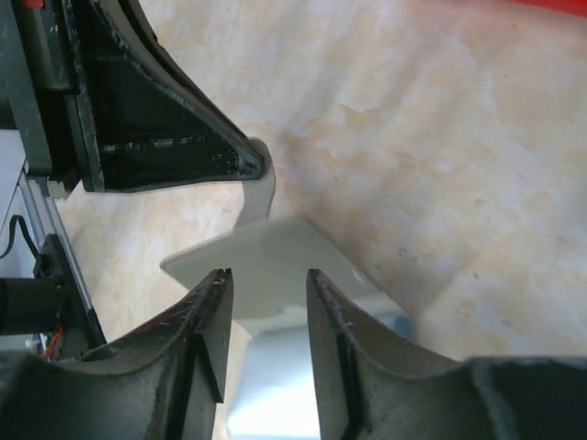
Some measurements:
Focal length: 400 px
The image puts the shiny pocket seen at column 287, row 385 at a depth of 0.20 m.
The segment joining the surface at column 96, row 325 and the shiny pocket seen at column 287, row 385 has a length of 0.29 m.
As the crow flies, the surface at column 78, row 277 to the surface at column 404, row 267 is 0.39 m.
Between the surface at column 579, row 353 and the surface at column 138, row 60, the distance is 0.20 m.
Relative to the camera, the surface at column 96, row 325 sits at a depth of 0.40 m.
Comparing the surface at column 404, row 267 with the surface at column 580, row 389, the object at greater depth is the surface at column 404, row 267.
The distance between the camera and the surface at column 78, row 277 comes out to 0.44 m.
